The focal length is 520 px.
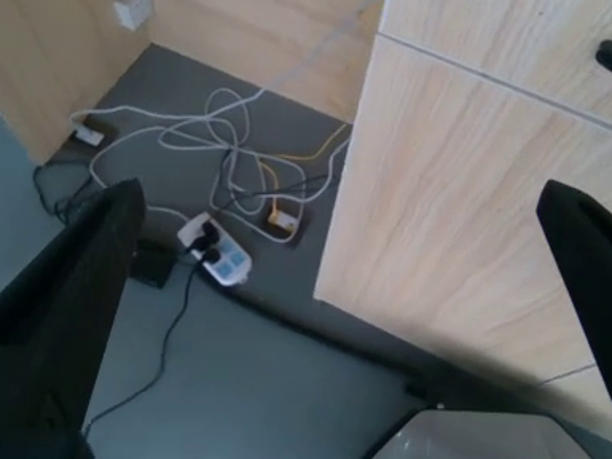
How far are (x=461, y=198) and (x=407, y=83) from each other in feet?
0.54

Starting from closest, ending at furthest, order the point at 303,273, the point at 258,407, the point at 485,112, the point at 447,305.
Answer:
1. the point at 485,112
2. the point at 447,305
3. the point at 258,407
4. the point at 303,273

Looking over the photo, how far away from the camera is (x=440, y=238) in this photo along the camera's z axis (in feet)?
2.17

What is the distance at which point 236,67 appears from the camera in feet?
4.10

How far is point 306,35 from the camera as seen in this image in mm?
1067

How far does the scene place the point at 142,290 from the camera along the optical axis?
1072 mm

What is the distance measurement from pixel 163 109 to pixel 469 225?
2.804 feet

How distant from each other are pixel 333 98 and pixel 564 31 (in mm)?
844

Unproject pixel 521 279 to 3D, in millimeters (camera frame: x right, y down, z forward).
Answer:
(272, 63, 663)

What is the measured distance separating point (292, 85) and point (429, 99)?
2.573ft

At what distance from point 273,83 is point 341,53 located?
232 mm

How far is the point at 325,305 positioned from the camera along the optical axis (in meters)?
1.09

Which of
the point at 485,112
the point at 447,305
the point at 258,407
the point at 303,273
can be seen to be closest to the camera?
the point at 485,112

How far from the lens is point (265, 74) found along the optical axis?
1224 mm

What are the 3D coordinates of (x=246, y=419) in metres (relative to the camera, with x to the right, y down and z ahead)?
(-0.110, 0.354, 0.993)

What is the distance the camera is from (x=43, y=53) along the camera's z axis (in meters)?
1.03

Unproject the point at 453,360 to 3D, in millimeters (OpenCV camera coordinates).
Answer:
(279, 248, 1002)

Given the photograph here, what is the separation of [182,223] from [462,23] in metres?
0.84

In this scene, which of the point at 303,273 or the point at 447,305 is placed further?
the point at 303,273

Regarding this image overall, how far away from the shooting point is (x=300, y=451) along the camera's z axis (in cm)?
97.8

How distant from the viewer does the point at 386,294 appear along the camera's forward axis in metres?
0.88

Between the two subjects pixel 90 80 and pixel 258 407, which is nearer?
pixel 258 407

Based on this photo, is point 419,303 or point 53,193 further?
point 53,193
